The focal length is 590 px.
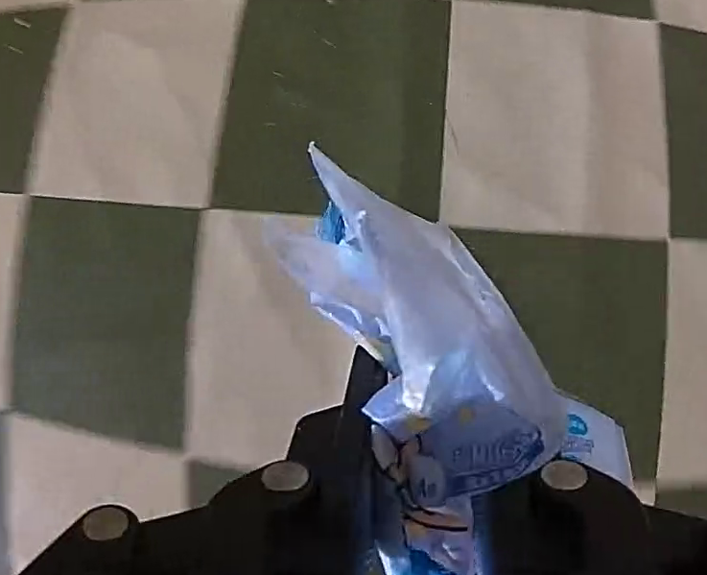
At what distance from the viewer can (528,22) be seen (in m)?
0.19

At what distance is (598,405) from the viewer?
0.574 feet

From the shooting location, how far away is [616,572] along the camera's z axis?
59 millimetres

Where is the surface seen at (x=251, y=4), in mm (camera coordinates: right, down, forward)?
(-40, -103, 197)

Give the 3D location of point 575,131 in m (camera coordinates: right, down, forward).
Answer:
(0.074, -0.051, 0.181)

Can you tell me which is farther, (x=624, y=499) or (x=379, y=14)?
(x=379, y=14)

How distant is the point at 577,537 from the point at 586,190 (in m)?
0.14

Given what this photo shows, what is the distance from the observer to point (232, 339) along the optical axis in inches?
7.40

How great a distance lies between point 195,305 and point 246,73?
0.269 feet

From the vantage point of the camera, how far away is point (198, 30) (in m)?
0.20

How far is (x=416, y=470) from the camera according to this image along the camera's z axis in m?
0.09

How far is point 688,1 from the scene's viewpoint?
180 millimetres

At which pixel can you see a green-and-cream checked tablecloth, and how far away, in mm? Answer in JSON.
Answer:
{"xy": [354, 74], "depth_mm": 191}

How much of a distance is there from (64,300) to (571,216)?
17.8 centimetres

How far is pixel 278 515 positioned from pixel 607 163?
15.8 cm

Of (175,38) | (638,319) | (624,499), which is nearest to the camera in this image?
(624,499)

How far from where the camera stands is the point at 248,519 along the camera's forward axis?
73mm

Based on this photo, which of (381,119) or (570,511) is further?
(381,119)

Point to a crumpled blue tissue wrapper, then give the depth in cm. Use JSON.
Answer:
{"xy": [442, 352], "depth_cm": 9.8}
